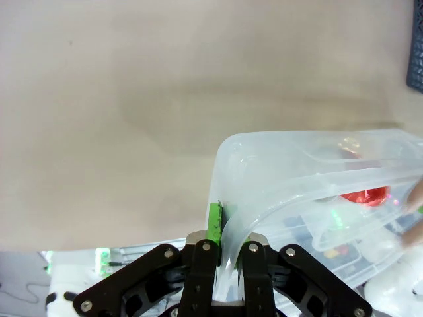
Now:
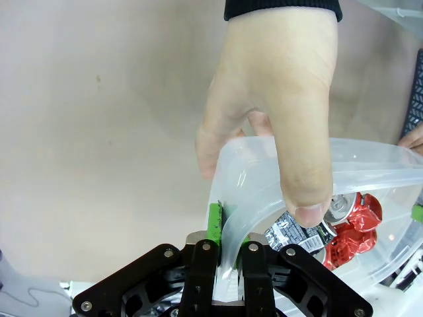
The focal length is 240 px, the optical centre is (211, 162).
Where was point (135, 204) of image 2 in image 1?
[102, 126]
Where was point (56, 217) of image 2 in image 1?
[13, 159]
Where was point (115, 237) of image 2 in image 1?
[82, 179]
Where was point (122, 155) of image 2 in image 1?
[84, 58]
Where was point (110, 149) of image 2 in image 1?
[70, 52]
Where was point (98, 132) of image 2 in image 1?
[57, 33]
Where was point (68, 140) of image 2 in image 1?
[24, 50]
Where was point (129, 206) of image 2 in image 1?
[95, 130]
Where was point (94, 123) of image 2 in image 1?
[53, 23]
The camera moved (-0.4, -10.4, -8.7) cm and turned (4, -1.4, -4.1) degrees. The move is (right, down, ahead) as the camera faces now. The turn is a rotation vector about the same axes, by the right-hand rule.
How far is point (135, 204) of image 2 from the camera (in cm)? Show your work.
Match in image 1: (102, 126)
Lens distortion: too large to triangulate
Depth by eye ≈ 37.4 cm
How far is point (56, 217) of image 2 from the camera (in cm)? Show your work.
Match in image 1: (13, 159)
Lens distortion: too large to triangulate
Depth by eye ≈ 35.7 cm
